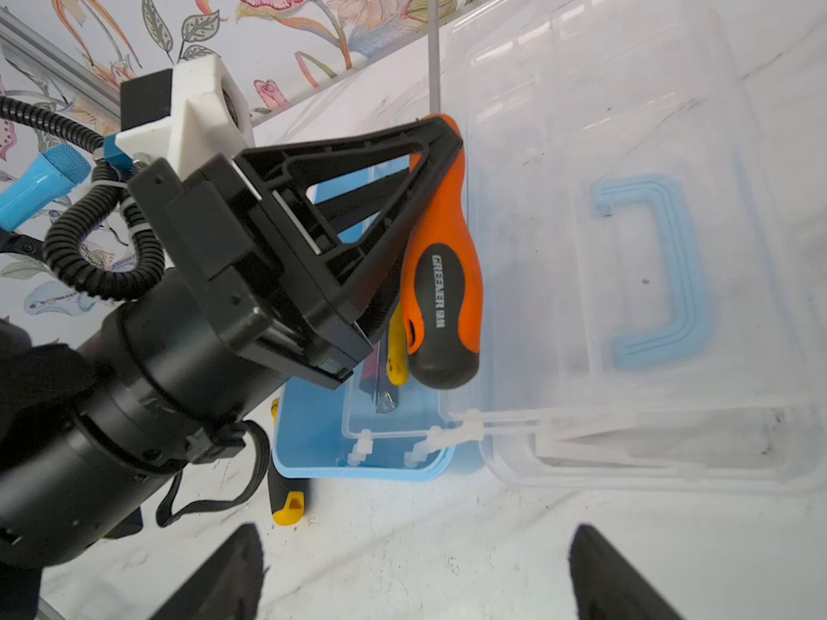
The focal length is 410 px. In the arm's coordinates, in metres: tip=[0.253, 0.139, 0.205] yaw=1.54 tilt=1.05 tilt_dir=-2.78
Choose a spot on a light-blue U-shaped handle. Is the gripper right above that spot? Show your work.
Light-blue U-shaped handle: pixel (689, 273)
Where the gripper would land: (587, 539)
Gap right in the image ≈ 0.089 m
Gap up in the image ≈ 0.141 m
Image right, in the arm's axes = (cos(yaw), sin(yaw)) = (cos(1.54), sin(1.54)) = (0.031, 1.000)
Image up, in the arm's axes = (-sin(yaw), cos(yaw)) = (-1.000, 0.031)
Move = gap right × image right + gap up × image up = 0.089 × (0.031, 1.000) + 0.141 × (-1.000, 0.031) = (-0.138, 0.093) m
New position = tip + move = (0.253, 0.139) + (-0.138, 0.093) = (0.115, 0.232) m
Length of the move = √((-0.138)² + 0.093²) = 0.166 m
Lined up (within 0.02 m)? 0.166 ≥ 0.02, so no
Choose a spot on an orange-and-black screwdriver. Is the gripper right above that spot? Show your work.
Orange-and-black screwdriver: pixel (444, 257)
Where the gripper would land: (587, 539)
Gap right in the image ≈ 0.002 m
Gap up in the image ≈ 0.087 m
Image right, in the arm's axes = (cos(yaw), sin(yaw)) = (cos(1.54), sin(1.54)) = (0.031, 1.000)
Image up, in the arm's axes = (-sin(yaw), cos(yaw)) = (-1.000, 0.031)
Move = gap right × image right + gap up × image up = 0.002 × (0.031, 1.000) + 0.087 × (-1.000, 0.031) = (-0.087, 0.005) m
New position = tip + move = (0.253, 0.139) + (-0.087, 0.005) = (0.166, 0.144) m
Length of the move = √((-0.087)² + 0.005²) = 0.087 m
Lined up (within 0.02 m)? 0.087 ≥ 0.02, so no
